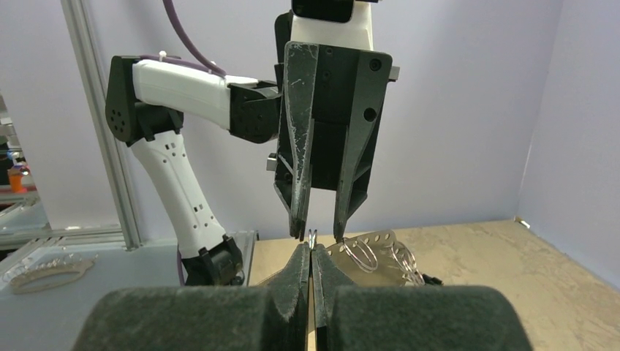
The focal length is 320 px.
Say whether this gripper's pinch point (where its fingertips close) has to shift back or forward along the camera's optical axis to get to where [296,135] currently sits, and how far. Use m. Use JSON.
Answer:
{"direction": "forward", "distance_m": 0.043}

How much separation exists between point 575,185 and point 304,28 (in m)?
0.781

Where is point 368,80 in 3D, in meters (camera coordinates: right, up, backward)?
(0.033, 0.063, -0.200)

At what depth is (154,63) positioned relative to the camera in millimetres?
408

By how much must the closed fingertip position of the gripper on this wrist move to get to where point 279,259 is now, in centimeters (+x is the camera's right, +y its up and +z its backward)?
(-8.2, -16.0, -58.8)

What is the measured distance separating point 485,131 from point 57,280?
1.055 meters

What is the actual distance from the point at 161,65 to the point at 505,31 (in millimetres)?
741

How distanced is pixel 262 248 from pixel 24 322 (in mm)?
461

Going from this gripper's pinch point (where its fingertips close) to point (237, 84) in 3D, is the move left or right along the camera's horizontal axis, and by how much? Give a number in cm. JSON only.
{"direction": "left", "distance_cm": 8.6}

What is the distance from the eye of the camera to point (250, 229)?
0.839 metres

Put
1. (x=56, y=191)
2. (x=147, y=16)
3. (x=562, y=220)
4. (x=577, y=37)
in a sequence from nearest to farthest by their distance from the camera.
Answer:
(x=147, y=16) < (x=577, y=37) < (x=562, y=220) < (x=56, y=191)

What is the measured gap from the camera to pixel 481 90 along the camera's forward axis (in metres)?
0.770

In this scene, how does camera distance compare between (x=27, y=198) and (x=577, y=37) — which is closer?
(x=577, y=37)

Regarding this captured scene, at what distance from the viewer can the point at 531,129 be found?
32.35 inches

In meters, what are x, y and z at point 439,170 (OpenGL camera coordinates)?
(0.324, 0.024, -0.835)

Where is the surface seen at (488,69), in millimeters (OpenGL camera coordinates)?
(412, 263, -754)

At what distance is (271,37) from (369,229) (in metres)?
0.541

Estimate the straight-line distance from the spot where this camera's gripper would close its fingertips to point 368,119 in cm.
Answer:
9.4

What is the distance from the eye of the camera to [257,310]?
0.034 meters

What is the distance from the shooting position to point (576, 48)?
69.3cm

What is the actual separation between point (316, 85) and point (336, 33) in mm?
41

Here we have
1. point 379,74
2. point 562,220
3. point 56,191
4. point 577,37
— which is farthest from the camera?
point 56,191

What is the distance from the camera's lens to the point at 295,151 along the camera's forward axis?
0.189 metres

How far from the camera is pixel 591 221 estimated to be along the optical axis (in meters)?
0.677

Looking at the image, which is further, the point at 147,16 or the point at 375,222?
the point at 375,222

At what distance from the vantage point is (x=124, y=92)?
16.60 inches

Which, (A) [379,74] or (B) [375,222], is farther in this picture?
(B) [375,222]
